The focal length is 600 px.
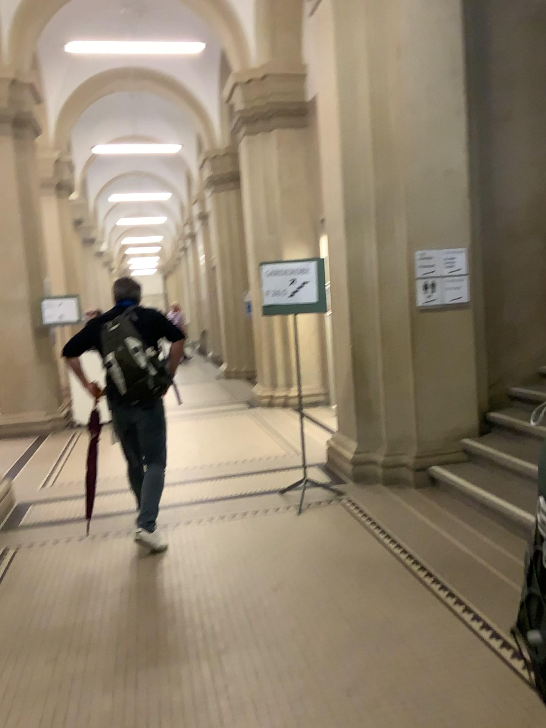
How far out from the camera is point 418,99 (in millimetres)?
4535

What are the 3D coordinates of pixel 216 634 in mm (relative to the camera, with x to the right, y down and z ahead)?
(-266, 1249, 2773)

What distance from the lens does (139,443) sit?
3.92 metres

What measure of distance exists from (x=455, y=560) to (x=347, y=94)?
3559mm

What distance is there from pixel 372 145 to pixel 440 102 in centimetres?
58

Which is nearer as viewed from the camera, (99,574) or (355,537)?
(99,574)

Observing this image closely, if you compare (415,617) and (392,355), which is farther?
(392,355)

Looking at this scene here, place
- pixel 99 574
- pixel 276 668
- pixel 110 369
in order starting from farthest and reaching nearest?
pixel 110 369 → pixel 99 574 → pixel 276 668

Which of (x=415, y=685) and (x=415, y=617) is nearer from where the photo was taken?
(x=415, y=685)

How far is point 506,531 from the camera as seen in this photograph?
3.63 metres

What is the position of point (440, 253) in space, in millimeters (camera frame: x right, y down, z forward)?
(1289, -841, 4676)

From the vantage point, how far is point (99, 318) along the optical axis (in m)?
3.95

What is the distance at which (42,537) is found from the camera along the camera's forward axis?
4168 millimetres

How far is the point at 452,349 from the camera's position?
15.7ft

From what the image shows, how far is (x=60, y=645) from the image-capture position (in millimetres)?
2785

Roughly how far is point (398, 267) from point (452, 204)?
2.11ft

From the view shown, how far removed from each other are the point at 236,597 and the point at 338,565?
0.64 m

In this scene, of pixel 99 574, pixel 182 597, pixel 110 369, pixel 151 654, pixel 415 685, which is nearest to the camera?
pixel 415 685

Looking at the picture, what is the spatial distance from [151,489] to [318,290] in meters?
1.80

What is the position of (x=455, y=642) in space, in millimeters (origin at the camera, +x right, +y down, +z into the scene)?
(772, 1198, 2580)

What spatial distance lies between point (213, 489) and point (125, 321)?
1741mm

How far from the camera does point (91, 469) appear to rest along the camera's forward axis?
177 inches

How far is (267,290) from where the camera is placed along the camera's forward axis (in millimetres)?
4445
